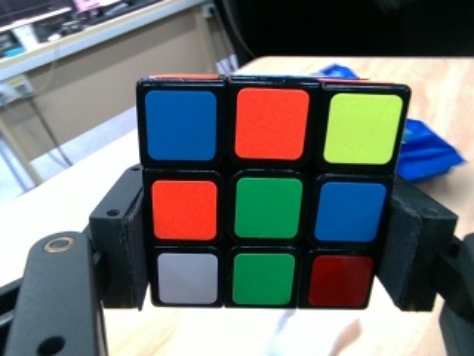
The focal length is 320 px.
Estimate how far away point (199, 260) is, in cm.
8.8
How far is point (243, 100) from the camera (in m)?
0.076
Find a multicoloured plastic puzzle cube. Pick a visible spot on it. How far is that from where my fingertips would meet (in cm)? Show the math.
Where the fingertips would meet: pixel (250, 183), depth ≈ 11.2 cm
Multicoloured plastic puzzle cube: pixel (268, 150), depth ≈ 8.0 cm
Ahead = object depth − fingertip depth = 8.0 − 11.2 = -3.2 cm
Right of the fingertips ≈ 0.2 cm
Down from the fingertips ≈ -0.9 cm
Straight-line distance = √(ahead² + right² + down²) = √((-3.2)² + 0.2² + (-0.9)²) = 3.3 cm
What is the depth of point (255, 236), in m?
0.086
